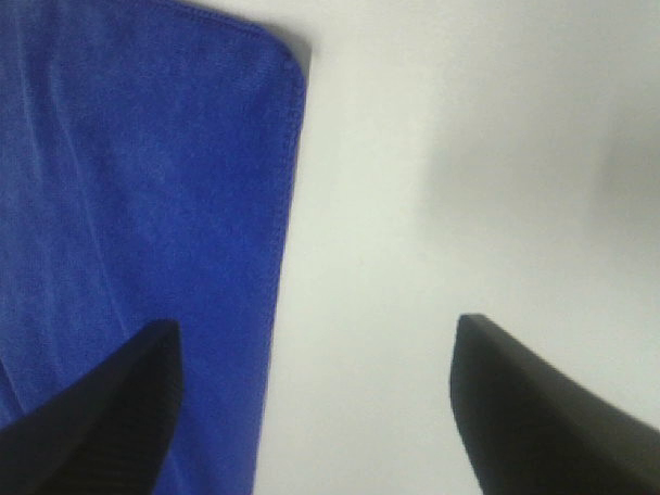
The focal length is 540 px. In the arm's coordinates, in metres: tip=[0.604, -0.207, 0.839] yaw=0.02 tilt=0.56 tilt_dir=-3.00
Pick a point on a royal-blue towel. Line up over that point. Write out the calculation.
Royal-blue towel: at (132, 115)
Where the gripper would land: (451, 208)
Gap right in the image ≈ -0.149 m
Gap up in the image ≈ 0.015 m
Image right, in the arm's axes = (cos(yaw), sin(yaw)) = (cos(0.02), sin(0.02)) = (1.000, 0.020)
Image up, in the arm's axes = (-sin(yaw), cos(yaw)) = (-0.020, 1.000)
Move = gap right × image right + gap up × image up = -0.149 × (1.000, 0.020) + 0.015 × (-0.020, 1.000) = (-0.149, 0.012) m
New position = tip + move = (0.604, -0.207) + (-0.149, 0.012) = (0.455, -0.195) m
Distance to move = √((-0.149)² + 0.012²) = 0.149 m
Lined up to begin with (within 0.02 m)? 0.149 ≥ 0.02, so no
